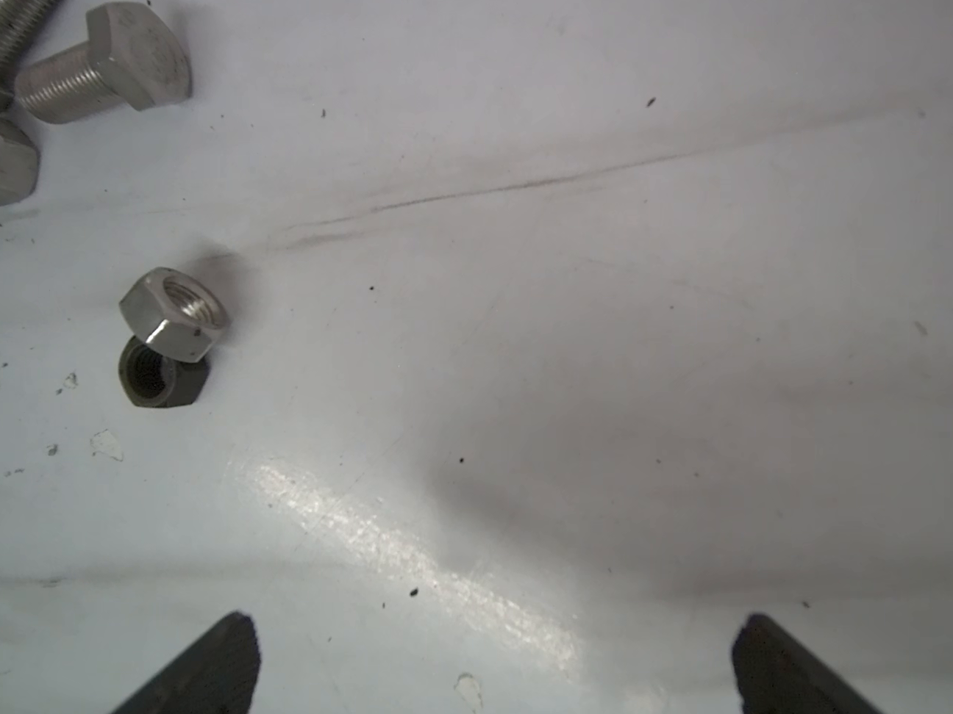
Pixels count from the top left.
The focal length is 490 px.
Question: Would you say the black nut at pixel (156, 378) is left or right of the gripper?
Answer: Left.

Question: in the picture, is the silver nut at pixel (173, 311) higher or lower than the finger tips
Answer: Higher.

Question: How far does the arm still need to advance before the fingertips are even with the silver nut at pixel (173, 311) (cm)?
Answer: 6.3 cm.

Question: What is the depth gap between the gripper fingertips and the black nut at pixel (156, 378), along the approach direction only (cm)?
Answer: 7.5 cm.

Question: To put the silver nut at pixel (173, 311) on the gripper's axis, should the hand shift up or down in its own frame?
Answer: Up.

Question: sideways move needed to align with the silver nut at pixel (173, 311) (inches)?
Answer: 3.3 in to the left.

